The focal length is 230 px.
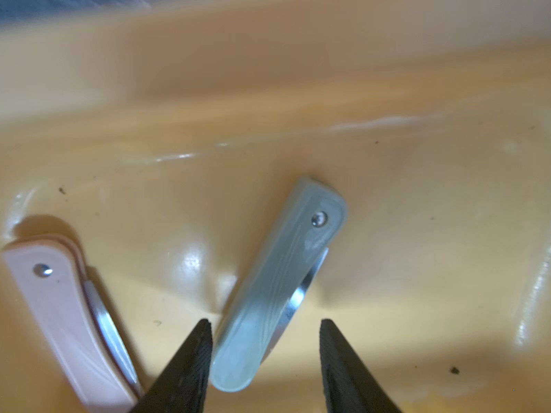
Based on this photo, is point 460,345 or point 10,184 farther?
point 460,345

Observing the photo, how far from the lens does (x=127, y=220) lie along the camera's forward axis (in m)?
0.09

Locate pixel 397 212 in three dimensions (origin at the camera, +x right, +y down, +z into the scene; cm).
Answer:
(5.0, 0.2, 10.0)

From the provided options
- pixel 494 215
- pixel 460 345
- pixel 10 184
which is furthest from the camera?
pixel 460 345

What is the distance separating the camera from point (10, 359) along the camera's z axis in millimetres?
88

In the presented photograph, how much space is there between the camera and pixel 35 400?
0.311ft

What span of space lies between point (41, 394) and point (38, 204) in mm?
79

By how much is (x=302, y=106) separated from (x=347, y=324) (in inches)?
3.81

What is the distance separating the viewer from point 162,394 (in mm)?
60

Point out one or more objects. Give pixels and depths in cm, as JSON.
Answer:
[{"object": "grey-green fruit knife", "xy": [266, 286], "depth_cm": 9.4}, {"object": "pink knife", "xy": [59, 315], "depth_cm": 9.2}, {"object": "storage box", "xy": [428, 171], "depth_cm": 9.5}]

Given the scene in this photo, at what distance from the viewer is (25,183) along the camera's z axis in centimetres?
8.0

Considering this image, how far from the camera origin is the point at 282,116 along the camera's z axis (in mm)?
84

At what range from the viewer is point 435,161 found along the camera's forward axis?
0.09 meters

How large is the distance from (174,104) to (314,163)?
55mm

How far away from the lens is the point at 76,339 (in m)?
0.10

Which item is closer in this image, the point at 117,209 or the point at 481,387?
the point at 117,209

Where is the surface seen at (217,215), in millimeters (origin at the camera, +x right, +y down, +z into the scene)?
(-23, 3, 92)

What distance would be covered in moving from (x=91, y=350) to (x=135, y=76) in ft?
0.36
